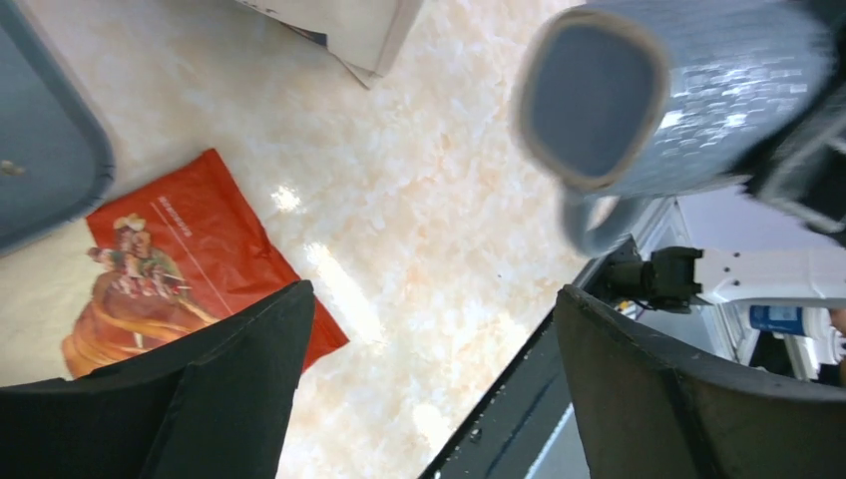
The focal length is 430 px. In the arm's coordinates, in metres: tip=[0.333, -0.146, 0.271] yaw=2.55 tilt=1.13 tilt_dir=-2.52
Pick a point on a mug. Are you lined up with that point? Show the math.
Mug: at (664, 80)
Spot straight below the gripper: (243, 298)
Error right in the picture ≈ 0.003 m
Error up in the picture ≈ 0.047 m
Picture right, in the arm's axes = (cos(yaw), sin(yaw)) = (cos(2.55), sin(2.55)) = (-0.830, 0.558)
Picture up, in the arm's axes = (-sin(yaw), cos(yaw)) = (-0.558, -0.830)
Move = error right × picture right + error up × picture up = 0.003 × (-0.830, 0.558) + 0.047 × (-0.558, -0.830) = (-0.029, -0.037) m
New position = tip + move = (0.333, -0.146) + (-0.029, -0.037) = (0.304, -0.183) m
Length of the move = √((-0.029)² + (-0.037)²) = 0.047 m
Lined up (within 0.02 m)? 0.047 ≥ 0.02, so no
